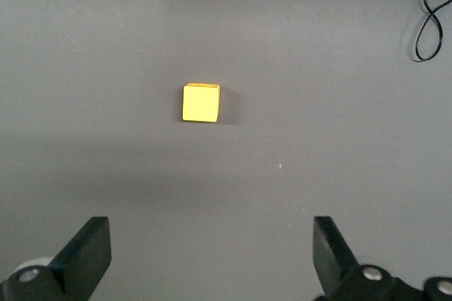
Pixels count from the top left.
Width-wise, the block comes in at 52 mm.
